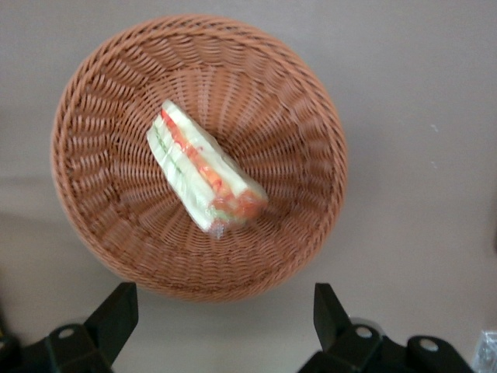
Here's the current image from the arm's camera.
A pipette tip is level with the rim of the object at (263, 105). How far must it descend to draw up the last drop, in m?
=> 0.044
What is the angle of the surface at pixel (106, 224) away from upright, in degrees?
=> 26
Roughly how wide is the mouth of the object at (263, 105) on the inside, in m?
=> 0.272
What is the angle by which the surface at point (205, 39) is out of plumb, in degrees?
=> 28
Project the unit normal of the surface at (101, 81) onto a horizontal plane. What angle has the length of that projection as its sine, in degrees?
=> 59
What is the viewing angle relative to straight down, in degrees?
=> 19
